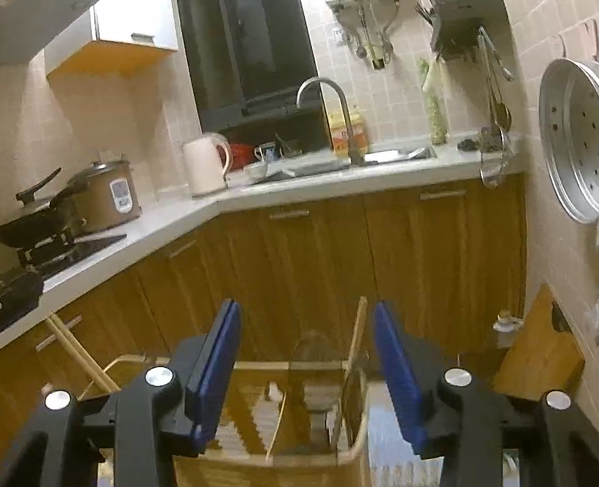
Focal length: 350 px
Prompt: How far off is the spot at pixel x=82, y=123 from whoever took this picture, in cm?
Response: Roughly 125.9 centimeters from the viewpoint.

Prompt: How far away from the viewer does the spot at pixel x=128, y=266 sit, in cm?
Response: About 82.8 centimeters from the camera.

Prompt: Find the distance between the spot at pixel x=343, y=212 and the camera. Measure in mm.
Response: Estimated at 1111 millimeters.

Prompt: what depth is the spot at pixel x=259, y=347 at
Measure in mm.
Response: Its depth is about 1439 millimeters.

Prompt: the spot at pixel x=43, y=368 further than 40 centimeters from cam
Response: yes

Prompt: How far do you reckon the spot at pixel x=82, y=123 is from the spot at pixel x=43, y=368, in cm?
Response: Just about 112.2 centimeters.

